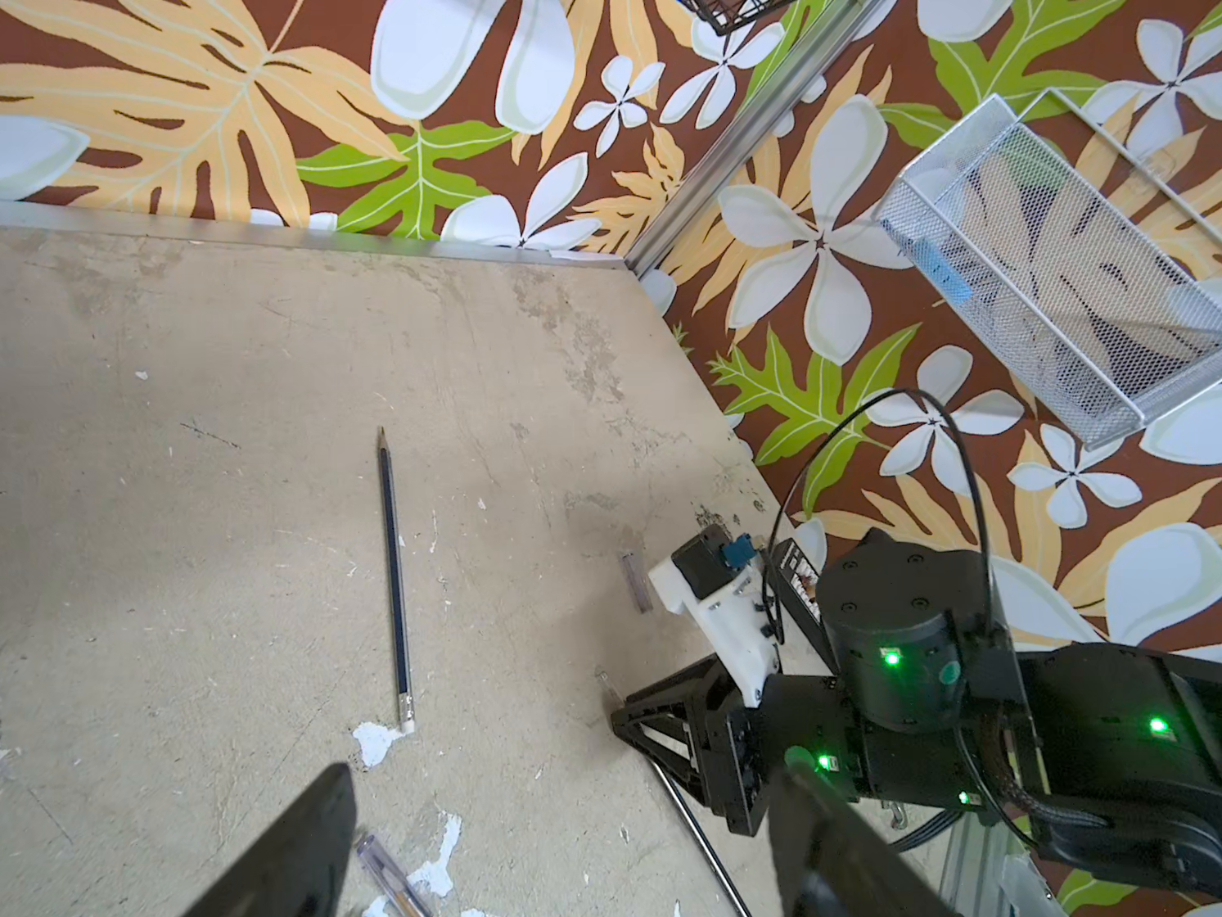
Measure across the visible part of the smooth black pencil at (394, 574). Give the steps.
True size ≈ 18.6 cm
Edges: (382, 428), (408, 732)
Size in the image = sqrt((408 - 382)^2 + (732 - 428)^2) = 305 px
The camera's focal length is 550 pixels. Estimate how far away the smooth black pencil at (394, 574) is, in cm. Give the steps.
Depth = focal length * true size / size in the image = 550 * 18.6 / 305 = 33.5 cm
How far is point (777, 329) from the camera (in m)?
0.708
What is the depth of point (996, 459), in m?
0.583
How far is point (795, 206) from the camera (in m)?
0.663
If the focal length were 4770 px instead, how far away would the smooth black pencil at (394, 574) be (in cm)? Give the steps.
Depth = focal length * true size / size in the image = 4770 * 18.6 / 305 = 290.9 cm
